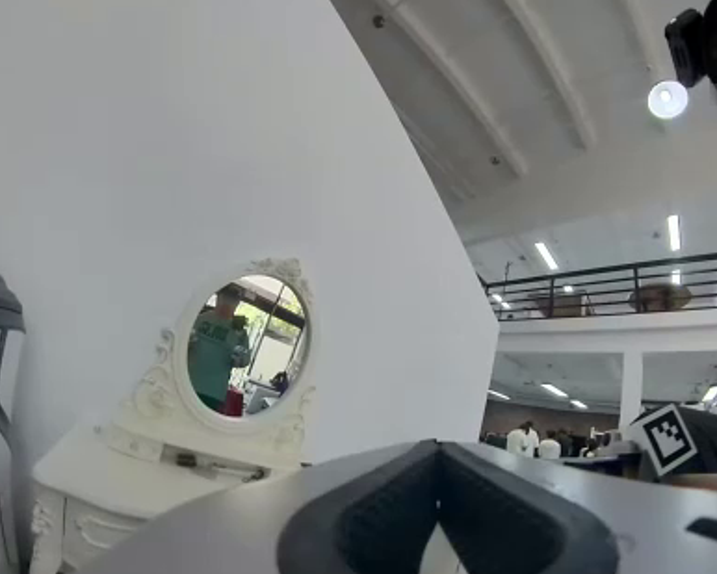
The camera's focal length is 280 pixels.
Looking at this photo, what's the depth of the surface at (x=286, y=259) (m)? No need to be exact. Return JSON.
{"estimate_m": 1.2}
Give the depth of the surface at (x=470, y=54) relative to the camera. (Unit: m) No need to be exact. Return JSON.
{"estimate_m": 3.8}
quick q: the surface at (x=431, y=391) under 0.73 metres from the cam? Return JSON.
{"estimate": false}
